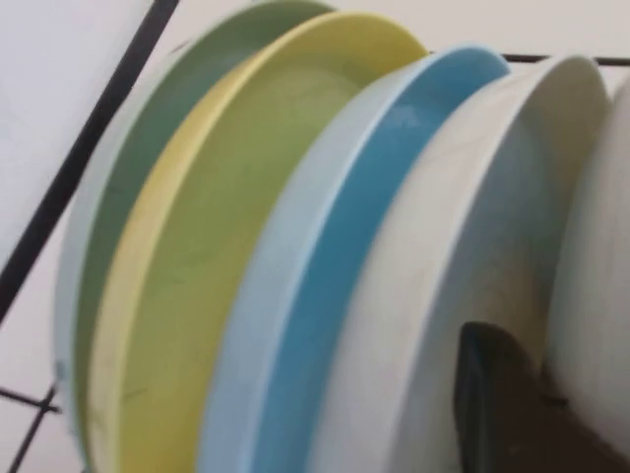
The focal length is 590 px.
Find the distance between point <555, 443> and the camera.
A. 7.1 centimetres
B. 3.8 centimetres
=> A.
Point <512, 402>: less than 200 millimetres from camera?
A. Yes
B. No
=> A.
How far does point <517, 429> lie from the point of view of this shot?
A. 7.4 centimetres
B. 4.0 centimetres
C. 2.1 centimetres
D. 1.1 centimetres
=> A.
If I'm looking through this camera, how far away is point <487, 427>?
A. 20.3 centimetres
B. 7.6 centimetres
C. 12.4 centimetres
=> B.
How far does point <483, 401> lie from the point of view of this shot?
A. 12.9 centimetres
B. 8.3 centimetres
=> B.
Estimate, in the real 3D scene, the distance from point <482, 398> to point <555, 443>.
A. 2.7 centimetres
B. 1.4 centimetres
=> B.
